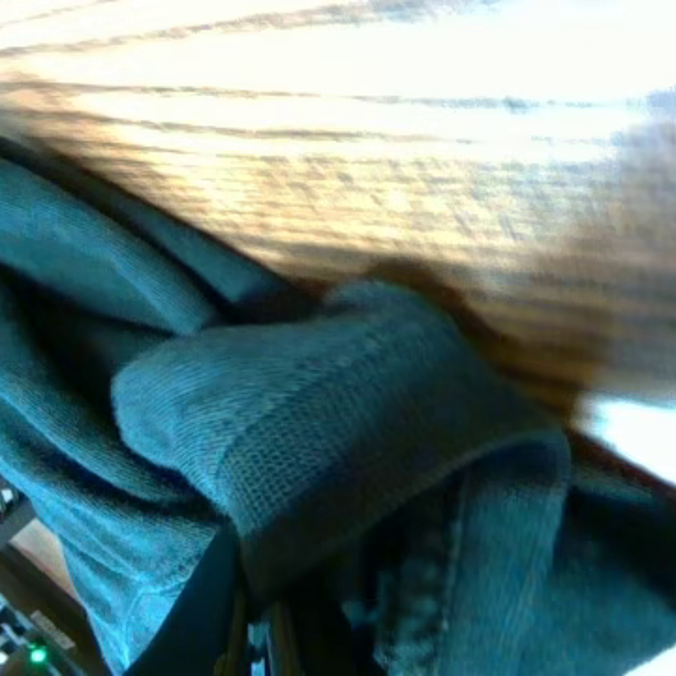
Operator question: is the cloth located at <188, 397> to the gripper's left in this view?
yes

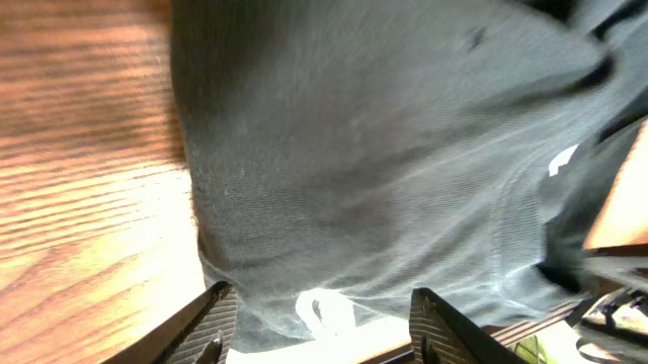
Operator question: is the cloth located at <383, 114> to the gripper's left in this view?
no

